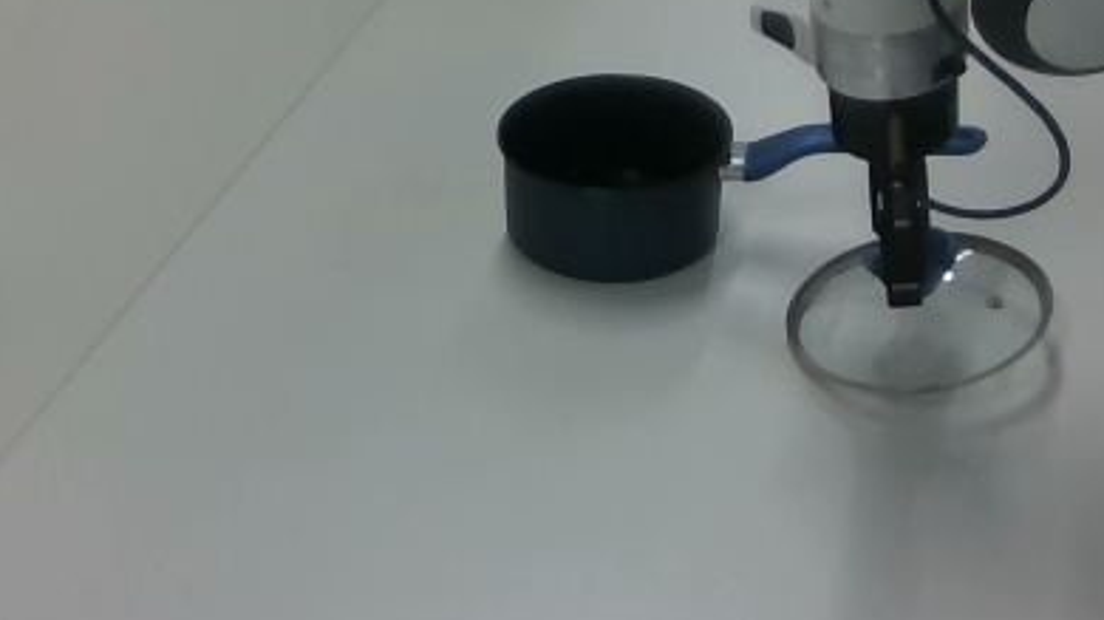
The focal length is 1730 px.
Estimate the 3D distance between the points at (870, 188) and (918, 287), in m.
0.081
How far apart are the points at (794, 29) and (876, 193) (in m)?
0.122
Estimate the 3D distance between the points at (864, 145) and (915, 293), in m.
0.121
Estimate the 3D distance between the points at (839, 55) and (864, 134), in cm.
6.2
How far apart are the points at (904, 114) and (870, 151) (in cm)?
3.4
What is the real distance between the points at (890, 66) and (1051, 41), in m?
0.131
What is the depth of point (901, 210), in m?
1.038
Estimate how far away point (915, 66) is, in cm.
97.7
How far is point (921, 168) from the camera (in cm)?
106.2
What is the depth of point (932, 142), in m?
1.029
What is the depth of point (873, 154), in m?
1.036
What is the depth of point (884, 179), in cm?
104.7
